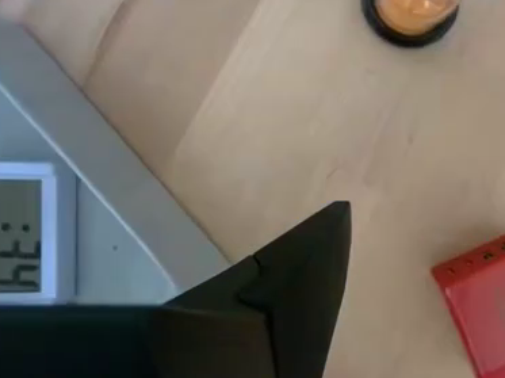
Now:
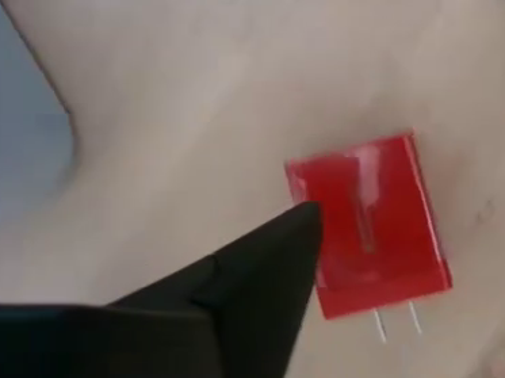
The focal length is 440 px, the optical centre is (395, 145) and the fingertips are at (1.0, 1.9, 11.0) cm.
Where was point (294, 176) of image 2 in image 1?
[445, 289]
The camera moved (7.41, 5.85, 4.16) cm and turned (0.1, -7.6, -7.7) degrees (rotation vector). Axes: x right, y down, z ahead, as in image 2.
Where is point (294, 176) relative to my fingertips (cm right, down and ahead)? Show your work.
In image 1: (445, 289)
Lens distortion: small
Without the rotation = (445, 289) rotated by (-0.1, 7.6, 7.7) degrees = (485, 302)
Disparity in x = 485 - 294 = 191 px
Pixels from centre = 485 - 395 = 90 px
Depth = (focal length * move right - pixels from centre * move ahead) / disparity = (440 * 7.41 - 90 * 4.16) / 191 = (3260.4 - 374.4) / 191 = 2886 / 191 = 15.1 cm
Right of the camera = (x - centre x) * depth / focal length = (294 - 395) * 15.1 / 440 = -3.5 cm
Down from the camera = (y - centre y) * depth / focal length = (176 - 145) * 15.1 / 440 = 1.1 cm
From the fingertips = (right, down, depth) - fingertips = (-3.5, 1.1, 15.1) - (1.0, 1.9, 11.0) = (-4.5, -0.8, 4.1) cm
Would closing now pinch that exact spot? no
